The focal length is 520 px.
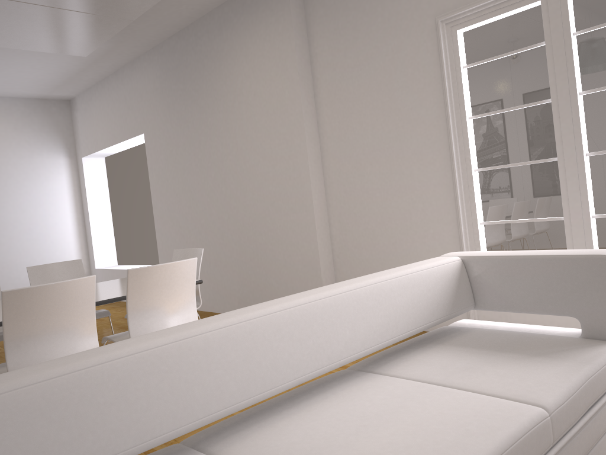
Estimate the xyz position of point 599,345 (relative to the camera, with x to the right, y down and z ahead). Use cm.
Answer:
(113, 49, 200)

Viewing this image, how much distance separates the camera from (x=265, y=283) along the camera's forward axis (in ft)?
18.7

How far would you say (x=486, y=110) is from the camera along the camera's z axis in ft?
12.9

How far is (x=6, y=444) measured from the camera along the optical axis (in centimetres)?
113

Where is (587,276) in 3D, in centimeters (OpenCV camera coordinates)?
(114, 24, 210)

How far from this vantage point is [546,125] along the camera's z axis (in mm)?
3640

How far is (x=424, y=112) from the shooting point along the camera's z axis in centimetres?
428

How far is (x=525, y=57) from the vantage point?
370 cm

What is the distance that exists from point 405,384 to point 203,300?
514cm

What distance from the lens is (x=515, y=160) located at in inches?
151

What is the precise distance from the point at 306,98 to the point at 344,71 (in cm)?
46

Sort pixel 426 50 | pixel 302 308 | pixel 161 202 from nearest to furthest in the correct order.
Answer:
pixel 302 308
pixel 426 50
pixel 161 202

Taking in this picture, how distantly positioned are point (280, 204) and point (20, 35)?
10.9 feet

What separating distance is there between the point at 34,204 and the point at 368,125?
21.2ft

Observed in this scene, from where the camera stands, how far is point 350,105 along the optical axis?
4839mm

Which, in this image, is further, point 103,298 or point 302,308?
point 103,298

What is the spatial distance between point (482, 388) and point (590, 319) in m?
0.73

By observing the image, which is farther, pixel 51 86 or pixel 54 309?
pixel 51 86

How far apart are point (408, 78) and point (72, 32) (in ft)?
12.1

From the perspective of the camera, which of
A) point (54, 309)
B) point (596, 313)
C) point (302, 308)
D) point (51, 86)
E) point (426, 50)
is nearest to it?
point (302, 308)

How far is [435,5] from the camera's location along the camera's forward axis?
4.11 m

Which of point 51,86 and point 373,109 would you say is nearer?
point 373,109

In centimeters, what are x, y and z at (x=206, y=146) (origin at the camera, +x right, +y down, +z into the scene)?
(-115, -84, 627)
